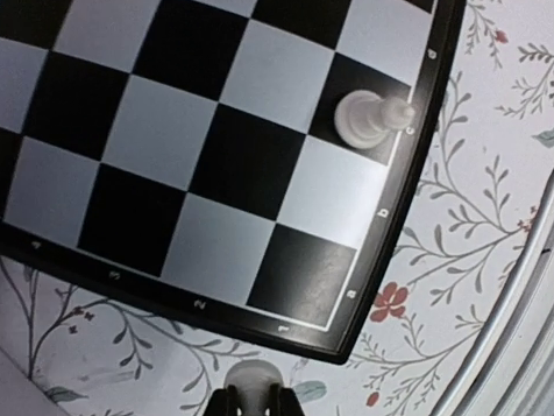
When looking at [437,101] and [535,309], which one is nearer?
[437,101]

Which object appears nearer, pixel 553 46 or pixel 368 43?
pixel 368 43

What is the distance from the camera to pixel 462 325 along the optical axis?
17.2 centimetres

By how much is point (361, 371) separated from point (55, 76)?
0.565 ft

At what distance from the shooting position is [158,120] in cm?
12.5

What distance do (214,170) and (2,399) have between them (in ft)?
0.42

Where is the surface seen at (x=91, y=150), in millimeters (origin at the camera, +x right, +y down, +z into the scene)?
(-62, -19, 123)

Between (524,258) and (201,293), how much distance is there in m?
0.15

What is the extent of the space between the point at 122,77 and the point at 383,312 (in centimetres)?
13.9

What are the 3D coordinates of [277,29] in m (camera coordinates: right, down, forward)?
(0.001, -0.061, 0.127)

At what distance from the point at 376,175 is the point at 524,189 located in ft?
0.30

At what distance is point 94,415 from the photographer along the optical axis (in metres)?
0.15

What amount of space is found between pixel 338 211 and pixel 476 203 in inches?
2.93

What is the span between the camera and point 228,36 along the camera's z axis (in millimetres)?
124

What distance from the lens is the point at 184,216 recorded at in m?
0.13

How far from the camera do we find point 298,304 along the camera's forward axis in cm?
14.0

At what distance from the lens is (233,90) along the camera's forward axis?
12.7cm

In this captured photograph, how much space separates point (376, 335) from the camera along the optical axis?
0.541ft

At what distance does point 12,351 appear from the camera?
142 mm

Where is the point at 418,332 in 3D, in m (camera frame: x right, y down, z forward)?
(0.065, 0.057, 0.168)

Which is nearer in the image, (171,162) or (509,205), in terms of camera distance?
(171,162)
